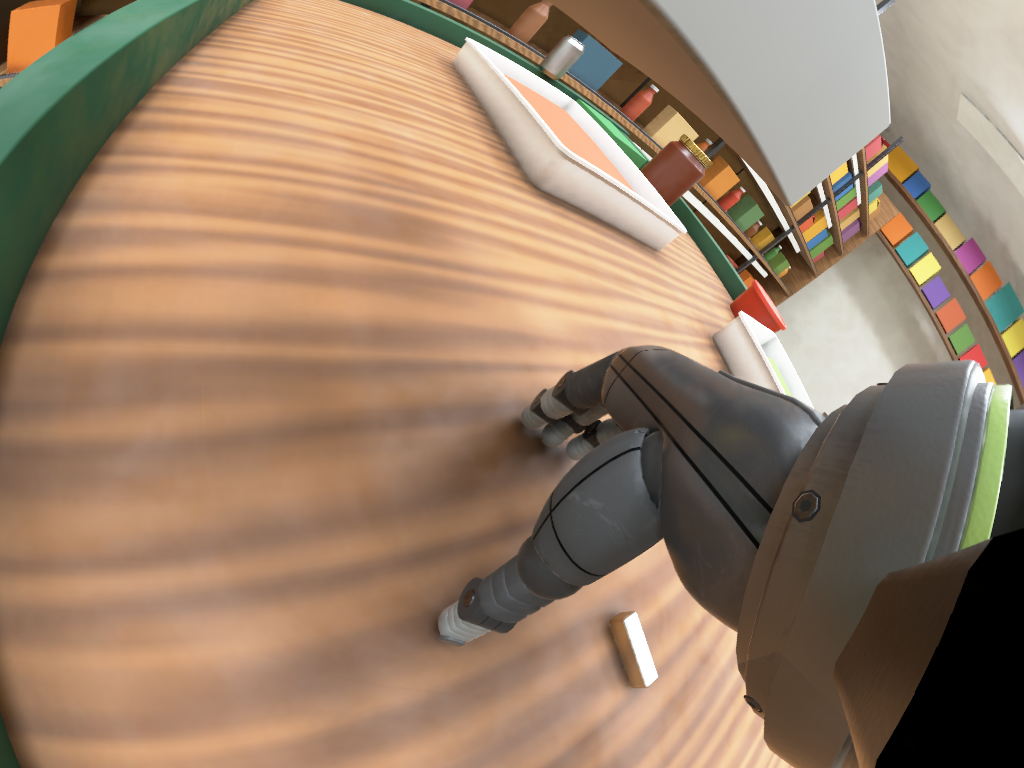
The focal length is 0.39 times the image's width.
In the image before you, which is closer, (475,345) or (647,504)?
(647,504)

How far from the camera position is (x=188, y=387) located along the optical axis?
102 mm

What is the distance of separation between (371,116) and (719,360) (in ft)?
1.524

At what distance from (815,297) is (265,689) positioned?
6.504 metres

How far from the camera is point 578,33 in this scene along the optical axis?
106.7cm

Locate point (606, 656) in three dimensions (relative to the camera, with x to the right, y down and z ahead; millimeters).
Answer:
(43, 123, 146)

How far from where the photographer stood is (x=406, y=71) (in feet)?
1.210

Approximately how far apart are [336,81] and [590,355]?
13.16 inches

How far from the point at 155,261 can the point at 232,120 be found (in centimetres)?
13.5

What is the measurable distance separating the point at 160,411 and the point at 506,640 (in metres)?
0.146

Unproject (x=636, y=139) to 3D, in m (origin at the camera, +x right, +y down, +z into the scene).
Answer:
(0.893, -1.754, 2.366)

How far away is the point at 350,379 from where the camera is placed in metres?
0.145

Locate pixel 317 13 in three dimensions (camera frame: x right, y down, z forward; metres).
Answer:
(-0.290, -0.553, 0.351)

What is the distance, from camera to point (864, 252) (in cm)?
385.2

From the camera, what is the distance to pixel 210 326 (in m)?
0.116

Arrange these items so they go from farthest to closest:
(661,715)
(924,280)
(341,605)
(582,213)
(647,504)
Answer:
(924,280)
(582,213)
(661,715)
(341,605)
(647,504)

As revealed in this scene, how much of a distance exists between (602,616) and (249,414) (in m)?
0.168

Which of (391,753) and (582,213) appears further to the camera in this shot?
(582,213)

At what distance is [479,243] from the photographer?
0.816ft

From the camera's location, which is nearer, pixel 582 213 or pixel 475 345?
pixel 475 345

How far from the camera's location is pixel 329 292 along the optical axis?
158 millimetres

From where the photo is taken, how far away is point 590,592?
161mm

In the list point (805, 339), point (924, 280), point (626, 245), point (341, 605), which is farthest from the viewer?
point (805, 339)
